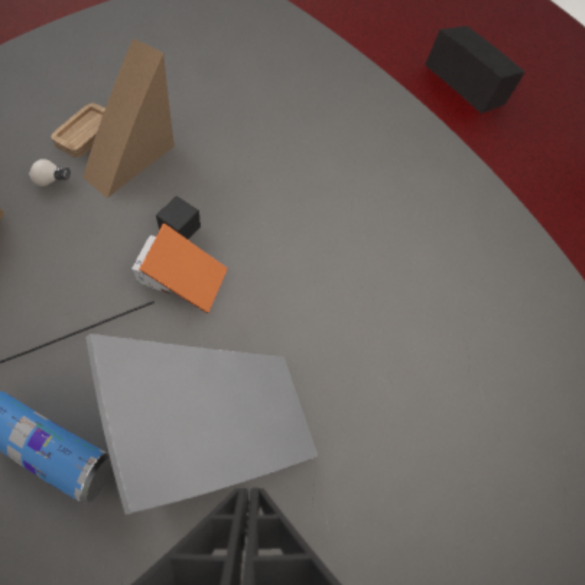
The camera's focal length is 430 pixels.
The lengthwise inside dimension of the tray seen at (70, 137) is 2.7 inches.
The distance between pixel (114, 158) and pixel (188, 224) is 5.2 inches.
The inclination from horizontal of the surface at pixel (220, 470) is 51°.
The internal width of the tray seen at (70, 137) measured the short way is 1.8 inches.
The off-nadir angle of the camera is 26°.
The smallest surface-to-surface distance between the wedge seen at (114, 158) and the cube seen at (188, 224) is 3.4 inches.
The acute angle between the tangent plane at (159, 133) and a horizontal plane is 90°.
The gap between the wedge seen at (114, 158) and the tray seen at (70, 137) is 1.3 inches.
